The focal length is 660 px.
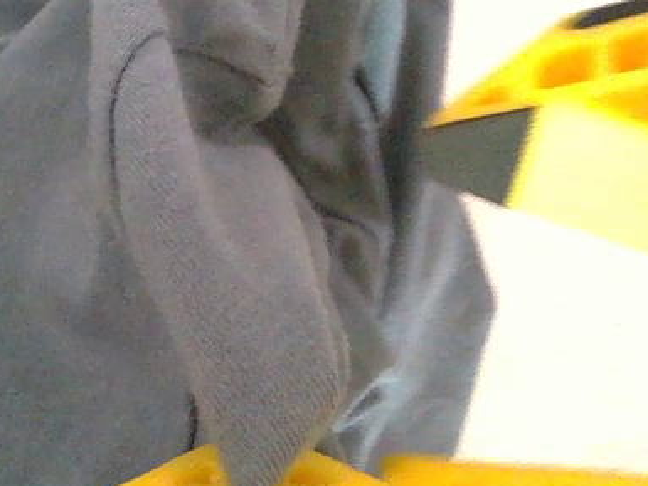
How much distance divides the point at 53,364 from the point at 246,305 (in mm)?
60

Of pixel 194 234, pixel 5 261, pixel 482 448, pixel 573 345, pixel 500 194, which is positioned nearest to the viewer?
pixel 194 234

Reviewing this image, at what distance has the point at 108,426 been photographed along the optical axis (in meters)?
0.121

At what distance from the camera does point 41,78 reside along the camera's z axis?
0.423ft

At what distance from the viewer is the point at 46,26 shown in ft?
0.427

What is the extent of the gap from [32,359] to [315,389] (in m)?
0.069

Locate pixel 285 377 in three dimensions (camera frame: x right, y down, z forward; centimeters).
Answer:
(-0.5, 1.6, 7.8)

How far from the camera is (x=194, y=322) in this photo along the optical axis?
8.0 cm

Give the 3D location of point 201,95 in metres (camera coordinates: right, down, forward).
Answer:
(-0.024, -0.029, 0.127)

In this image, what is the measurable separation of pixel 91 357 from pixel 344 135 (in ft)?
0.313

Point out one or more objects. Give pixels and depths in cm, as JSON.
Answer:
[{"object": "cloth", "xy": [226, 281], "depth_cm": 8.3}]

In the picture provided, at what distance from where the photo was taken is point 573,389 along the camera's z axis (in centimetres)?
36.2

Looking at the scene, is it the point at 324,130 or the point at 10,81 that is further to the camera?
the point at 324,130

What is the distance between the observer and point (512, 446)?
1.098 ft

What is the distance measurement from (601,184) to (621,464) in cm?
29.8

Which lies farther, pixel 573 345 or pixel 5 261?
pixel 573 345

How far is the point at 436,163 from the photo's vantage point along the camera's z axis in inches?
5.61

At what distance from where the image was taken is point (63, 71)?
0.426 ft
